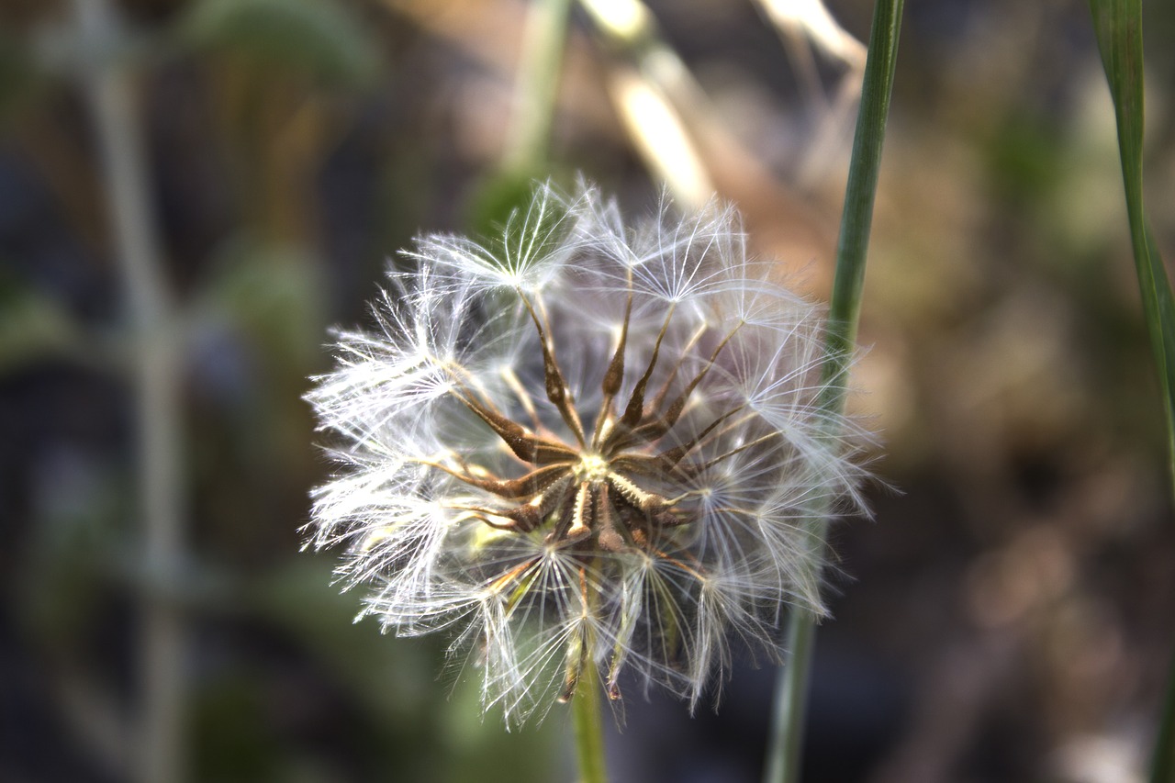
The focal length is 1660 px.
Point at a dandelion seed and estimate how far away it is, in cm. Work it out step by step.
Location: (586, 451)
Opposite edges: (318, 493), (853, 431)
Size in pixels = sqrt((853 - 318)^2 + (493 - 431)^2) = 539 px
Actual size ≈ 4.3 cm
Depth = focal length * actual size / size in pixels = 1660 * 4.3 / 539 = 13.2 cm
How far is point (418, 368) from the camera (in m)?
0.139
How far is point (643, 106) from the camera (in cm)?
17.5
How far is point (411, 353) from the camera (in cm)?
13.7
